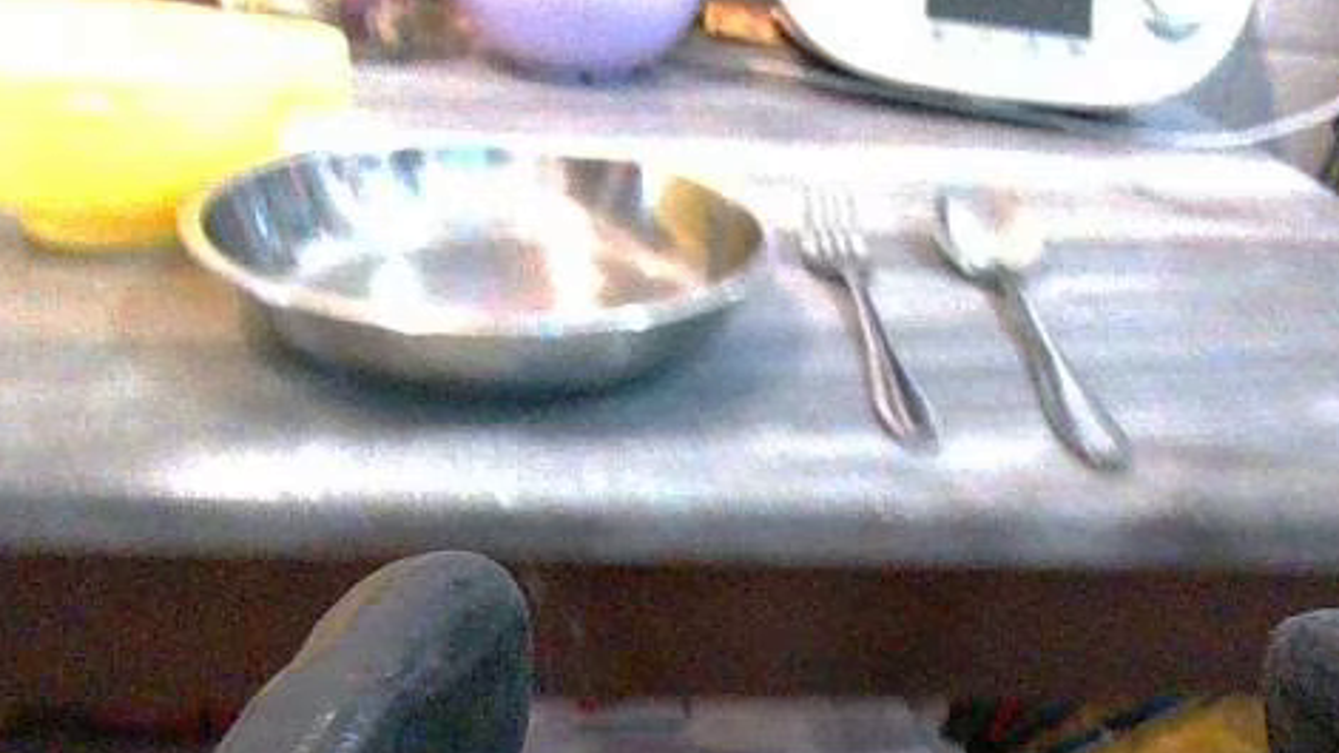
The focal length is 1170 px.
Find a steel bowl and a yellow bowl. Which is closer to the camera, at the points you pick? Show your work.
Steel bowl: at (456, 262), depth ≈ 36.1 cm
Yellow bowl: at (78, 112), depth ≈ 31.9 cm
Depths: 31.9 < 36.1
Closer: yellow bowl
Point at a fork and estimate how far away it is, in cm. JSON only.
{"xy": [834, 248], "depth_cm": 41.7}
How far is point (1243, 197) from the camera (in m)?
0.537
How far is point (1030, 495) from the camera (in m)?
0.300
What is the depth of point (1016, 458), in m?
0.314
